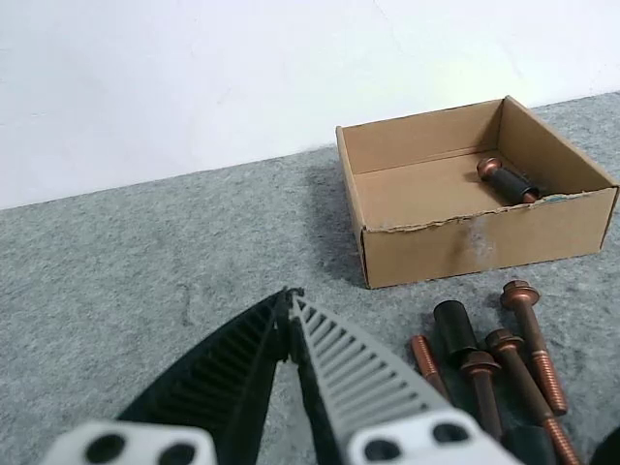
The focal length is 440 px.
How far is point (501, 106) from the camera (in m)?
0.371
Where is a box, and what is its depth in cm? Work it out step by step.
Location: (464, 227)
Edge pixels: (351, 211), (598, 166)
Size in the image = √((598 - 351)² + (211 - 166)²) = 251 px
True size ≈ 15.3 cm
Distance = focal length · true size / size in the image = 440 · 15.3 / 251 = 26.8 cm
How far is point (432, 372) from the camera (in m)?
0.225
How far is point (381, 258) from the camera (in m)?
0.271
